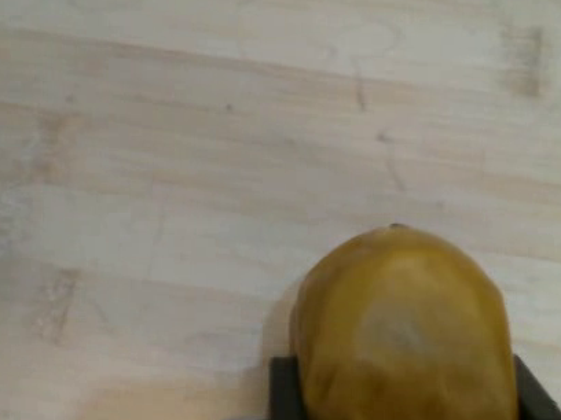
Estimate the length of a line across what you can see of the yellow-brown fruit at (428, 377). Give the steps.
Actual span ≈ 3.9 cm
Edge pixels: (301, 387), (514, 372)
Span in pixels = √((514 - 301)² + (387 - 372)²) = 214 px
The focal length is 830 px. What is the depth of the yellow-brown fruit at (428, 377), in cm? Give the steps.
Distance from the camera = focal length · actual span / span in pixels = 830 · 3.9 / 214 = 15.1 cm
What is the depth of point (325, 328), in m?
0.159
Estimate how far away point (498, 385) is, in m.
0.150
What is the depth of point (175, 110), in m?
0.257
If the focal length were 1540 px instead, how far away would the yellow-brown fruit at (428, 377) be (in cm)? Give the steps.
Distance from the camera = focal length · actual span / span in pixels = 1540 · 3.9 / 214 = 28.1 cm
